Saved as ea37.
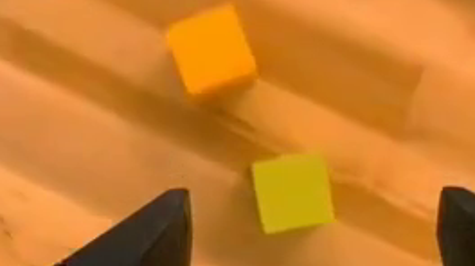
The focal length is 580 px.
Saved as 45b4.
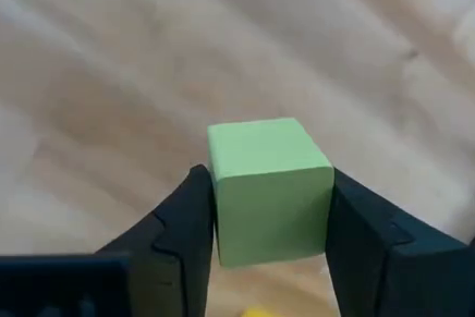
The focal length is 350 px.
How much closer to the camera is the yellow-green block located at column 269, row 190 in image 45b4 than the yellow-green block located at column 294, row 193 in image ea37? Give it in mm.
154 millimetres
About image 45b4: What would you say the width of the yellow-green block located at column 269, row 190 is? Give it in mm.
30 millimetres
